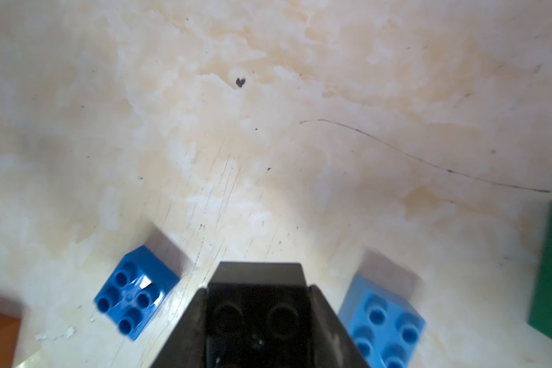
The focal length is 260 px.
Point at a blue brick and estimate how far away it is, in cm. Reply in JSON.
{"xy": [142, 281], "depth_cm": 14.3}
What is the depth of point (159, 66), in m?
0.170
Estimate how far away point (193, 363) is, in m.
0.068
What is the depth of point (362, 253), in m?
0.149
